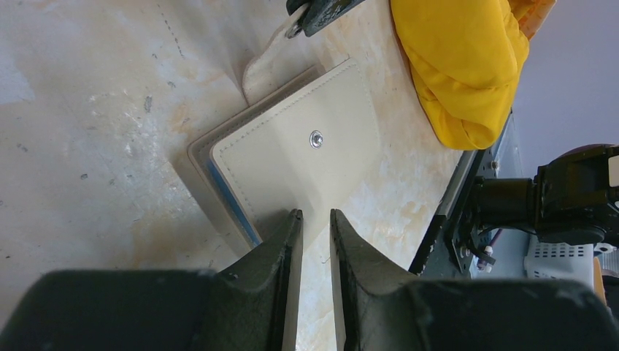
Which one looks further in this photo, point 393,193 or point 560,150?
point 560,150

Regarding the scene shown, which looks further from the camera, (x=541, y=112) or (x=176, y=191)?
(x=541, y=112)

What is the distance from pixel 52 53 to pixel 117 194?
0.05 meters

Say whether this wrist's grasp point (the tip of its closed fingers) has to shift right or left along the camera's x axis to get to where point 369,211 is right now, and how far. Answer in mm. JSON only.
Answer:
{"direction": "right", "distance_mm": 41}

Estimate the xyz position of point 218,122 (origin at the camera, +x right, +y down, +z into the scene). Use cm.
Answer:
(-4.4, -2.4, 14.4)

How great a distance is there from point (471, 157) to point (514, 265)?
0.33 metres

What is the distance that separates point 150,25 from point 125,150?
0.165 feet

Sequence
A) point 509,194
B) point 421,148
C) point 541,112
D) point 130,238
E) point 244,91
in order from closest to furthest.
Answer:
point 130,238 < point 244,91 < point 421,148 < point 509,194 < point 541,112

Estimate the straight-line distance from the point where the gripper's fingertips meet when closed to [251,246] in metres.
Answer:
0.04

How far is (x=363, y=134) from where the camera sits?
18.6 cm

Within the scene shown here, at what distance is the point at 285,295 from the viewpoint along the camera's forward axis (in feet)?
0.23

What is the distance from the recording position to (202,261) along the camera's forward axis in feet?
0.45

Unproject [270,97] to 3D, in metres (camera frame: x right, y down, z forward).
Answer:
(-0.023, -0.041, 0.166)

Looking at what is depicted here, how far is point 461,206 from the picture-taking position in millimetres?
362

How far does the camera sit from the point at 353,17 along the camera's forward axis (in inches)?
8.88

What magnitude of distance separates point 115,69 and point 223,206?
2.70 inches

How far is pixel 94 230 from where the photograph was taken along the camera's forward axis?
108 mm

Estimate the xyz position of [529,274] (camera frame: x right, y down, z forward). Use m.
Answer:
(0.450, 0.207, 0.653)

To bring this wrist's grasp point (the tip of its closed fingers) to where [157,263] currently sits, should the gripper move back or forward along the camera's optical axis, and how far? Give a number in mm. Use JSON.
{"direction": "back", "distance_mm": 26}

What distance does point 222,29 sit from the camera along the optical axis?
14.6 centimetres

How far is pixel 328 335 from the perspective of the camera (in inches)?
7.85

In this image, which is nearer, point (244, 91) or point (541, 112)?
point (244, 91)

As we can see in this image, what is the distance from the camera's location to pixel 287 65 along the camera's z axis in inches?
6.94

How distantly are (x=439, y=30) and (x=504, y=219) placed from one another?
23.9cm

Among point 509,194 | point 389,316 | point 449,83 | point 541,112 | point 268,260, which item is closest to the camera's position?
point 389,316

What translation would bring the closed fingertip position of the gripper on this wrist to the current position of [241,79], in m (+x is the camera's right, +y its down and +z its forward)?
(-0.036, -0.066, 0.005)

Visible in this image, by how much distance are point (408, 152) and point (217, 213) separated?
7.72 inches
